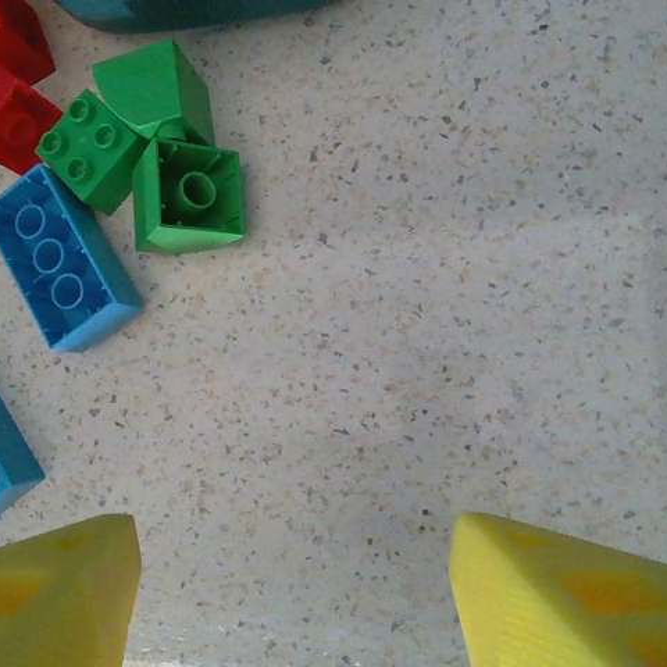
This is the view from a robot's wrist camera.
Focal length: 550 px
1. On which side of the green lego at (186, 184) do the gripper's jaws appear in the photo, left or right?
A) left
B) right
B)
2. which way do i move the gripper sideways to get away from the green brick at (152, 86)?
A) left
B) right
B)
